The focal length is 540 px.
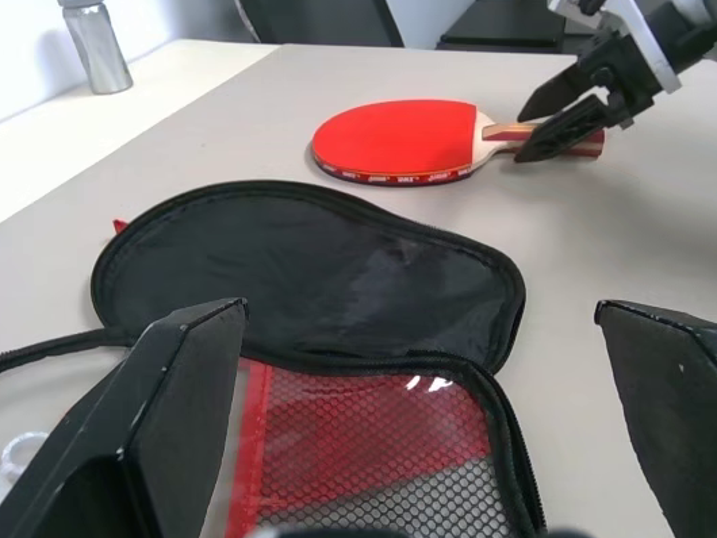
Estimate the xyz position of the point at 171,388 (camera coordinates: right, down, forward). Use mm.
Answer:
(-24, 15, 68)

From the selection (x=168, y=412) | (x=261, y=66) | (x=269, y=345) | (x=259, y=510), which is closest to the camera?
(x=168, y=412)

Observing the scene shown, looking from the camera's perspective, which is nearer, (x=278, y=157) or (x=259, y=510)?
(x=259, y=510)

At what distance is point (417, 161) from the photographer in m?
0.44

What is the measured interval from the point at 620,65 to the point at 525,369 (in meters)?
0.24

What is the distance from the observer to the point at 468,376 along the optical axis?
252mm

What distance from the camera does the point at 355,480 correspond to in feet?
0.72

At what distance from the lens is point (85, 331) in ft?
0.98

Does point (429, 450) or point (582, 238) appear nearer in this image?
point (429, 450)

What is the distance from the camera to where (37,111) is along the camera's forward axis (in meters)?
0.67

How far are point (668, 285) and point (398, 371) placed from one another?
17.1 cm

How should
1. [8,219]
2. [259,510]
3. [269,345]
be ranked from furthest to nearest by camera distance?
[8,219], [269,345], [259,510]

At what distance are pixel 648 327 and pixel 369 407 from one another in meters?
0.18

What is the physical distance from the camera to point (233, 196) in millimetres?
424

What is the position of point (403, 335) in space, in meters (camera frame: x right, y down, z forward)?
(0.024, 0.036, 0.282)

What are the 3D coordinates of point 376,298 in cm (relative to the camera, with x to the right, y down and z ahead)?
(1.1, 1.7, 31.2)

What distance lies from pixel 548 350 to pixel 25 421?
0.27 meters

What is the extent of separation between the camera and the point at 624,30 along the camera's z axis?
351 mm

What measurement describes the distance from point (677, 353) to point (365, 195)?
1.184 feet

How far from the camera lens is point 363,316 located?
0.30m

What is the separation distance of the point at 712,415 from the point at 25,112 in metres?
0.79

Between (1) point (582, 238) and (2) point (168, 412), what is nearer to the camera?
(2) point (168, 412)

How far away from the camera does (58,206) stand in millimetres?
456
